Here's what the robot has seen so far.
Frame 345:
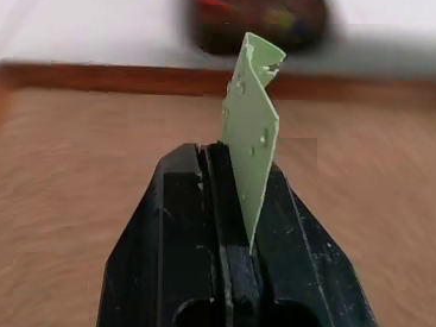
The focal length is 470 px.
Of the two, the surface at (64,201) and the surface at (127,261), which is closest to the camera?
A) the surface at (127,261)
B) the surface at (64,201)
A
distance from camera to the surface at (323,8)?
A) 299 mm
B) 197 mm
A
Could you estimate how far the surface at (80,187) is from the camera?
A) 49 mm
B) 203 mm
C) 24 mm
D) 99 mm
B
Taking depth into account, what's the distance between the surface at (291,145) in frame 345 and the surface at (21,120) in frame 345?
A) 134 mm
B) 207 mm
A
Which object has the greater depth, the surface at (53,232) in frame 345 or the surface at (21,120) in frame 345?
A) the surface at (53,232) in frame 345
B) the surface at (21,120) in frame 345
B
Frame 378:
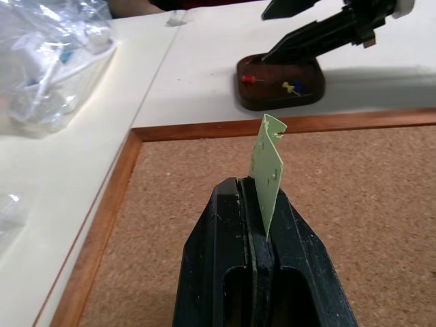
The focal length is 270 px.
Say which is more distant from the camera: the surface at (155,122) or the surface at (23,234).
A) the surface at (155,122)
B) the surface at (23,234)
A
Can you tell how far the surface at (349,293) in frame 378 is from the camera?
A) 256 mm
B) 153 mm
B
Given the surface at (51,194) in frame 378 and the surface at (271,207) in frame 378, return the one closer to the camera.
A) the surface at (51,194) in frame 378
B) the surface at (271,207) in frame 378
B
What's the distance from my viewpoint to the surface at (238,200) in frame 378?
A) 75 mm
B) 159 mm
A
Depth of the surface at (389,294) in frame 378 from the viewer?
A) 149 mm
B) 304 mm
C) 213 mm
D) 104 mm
A
